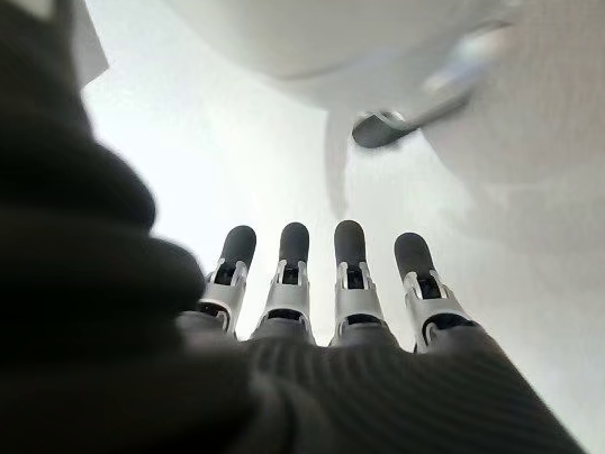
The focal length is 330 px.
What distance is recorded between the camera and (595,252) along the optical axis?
0.422m

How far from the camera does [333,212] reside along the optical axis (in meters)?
0.554

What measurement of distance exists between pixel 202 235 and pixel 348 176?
13.06 inches

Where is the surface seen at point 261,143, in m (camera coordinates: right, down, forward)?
(-0.072, -0.147, 0.589)

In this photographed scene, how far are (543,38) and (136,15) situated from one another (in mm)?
676

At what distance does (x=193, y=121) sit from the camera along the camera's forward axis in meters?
0.641

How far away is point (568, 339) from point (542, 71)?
1.111 ft

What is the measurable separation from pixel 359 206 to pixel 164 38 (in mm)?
483

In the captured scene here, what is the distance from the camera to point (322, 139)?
1.775 feet

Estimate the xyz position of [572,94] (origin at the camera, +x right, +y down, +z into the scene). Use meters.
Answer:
(0.314, -0.153, 0.402)

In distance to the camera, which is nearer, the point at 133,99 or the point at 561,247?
the point at 561,247

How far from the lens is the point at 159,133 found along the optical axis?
0.687 m

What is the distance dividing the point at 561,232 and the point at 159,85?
708mm

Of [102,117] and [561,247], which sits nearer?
[561,247]

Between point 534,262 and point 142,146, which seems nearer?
point 534,262

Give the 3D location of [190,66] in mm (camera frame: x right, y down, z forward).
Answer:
(-205, -294, 620)

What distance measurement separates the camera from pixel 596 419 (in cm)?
43.9

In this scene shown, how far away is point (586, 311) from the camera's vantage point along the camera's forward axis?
16.82 inches

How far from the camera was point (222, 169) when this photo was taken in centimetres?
63.6

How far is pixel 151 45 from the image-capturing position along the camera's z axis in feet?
2.125

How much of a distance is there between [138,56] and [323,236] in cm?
51.3
